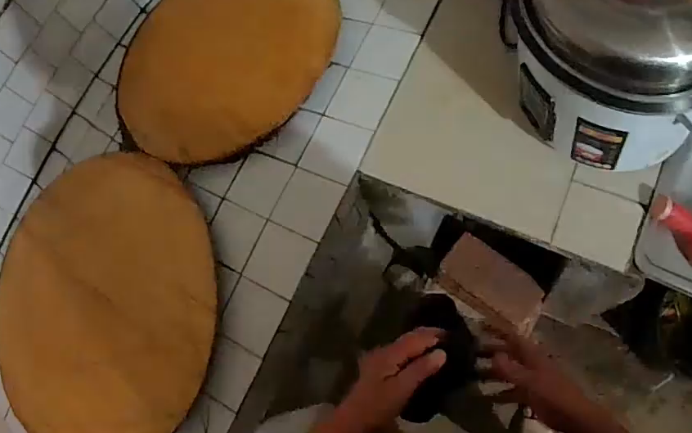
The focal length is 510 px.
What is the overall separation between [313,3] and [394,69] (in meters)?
0.21

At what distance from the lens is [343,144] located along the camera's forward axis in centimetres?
81.0

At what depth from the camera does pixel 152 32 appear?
992 mm

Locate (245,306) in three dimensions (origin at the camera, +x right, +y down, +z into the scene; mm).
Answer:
(-156, 142, 768)

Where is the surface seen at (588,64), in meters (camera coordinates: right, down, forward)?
(0.263, -0.159, 0.485)

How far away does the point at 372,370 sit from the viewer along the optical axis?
47.3 centimetres

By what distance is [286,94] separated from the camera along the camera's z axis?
849 mm

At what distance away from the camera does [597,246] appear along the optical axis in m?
0.64

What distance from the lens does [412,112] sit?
800 millimetres

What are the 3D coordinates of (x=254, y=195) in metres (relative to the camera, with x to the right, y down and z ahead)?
(-0.152, -0.034, 0.830)

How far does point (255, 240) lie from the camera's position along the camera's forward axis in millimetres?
807

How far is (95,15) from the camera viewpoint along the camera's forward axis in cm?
101.9

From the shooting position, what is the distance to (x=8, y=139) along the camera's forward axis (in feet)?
3.13
